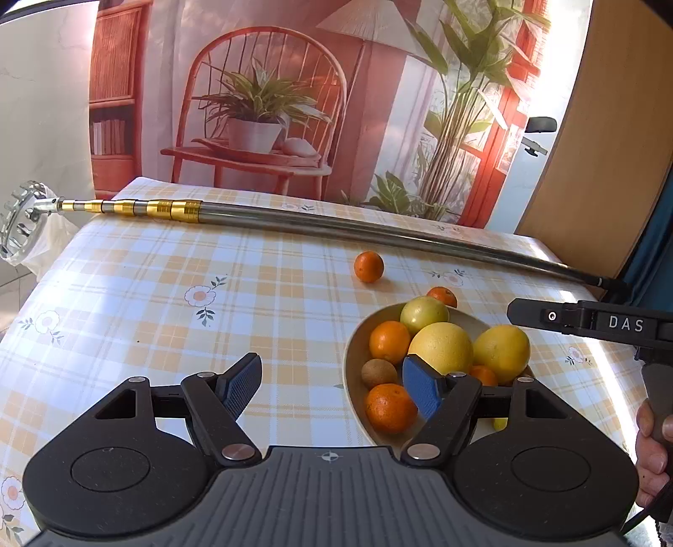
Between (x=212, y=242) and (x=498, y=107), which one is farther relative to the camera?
(x=498, y=107)

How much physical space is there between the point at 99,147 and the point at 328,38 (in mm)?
696

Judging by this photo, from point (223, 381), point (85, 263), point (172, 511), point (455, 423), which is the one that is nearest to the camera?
point (172, 511)

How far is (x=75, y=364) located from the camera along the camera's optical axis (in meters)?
0.192

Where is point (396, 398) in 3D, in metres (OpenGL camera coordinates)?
(0.045, -0.078, -0.205)

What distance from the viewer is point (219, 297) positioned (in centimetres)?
29.5

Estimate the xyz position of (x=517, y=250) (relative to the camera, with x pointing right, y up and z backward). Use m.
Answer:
(0.378, 0.068, -0.557)

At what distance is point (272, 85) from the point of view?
63.5 cm

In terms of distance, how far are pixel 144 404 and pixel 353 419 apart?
0.588ft

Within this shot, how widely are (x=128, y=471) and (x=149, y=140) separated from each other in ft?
2.908

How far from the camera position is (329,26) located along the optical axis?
0.543m

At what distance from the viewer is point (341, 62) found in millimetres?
605

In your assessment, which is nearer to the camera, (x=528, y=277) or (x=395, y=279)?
(x=395, y=279)

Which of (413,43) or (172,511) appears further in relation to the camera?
(413,43)

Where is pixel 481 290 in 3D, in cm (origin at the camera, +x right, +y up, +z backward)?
(21.1, -0.8, -40.7)

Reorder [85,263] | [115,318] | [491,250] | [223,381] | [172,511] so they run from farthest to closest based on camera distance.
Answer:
[491,250] → [85,263] → [115,318] → [223,381] → [172,511]

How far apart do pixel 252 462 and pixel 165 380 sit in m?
0.194

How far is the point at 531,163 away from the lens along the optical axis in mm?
908

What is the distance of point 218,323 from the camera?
270 mm

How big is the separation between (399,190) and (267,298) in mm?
633

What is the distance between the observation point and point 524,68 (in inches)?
22.57

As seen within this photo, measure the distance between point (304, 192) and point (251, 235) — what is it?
471 millimetres

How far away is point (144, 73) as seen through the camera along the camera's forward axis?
563mm
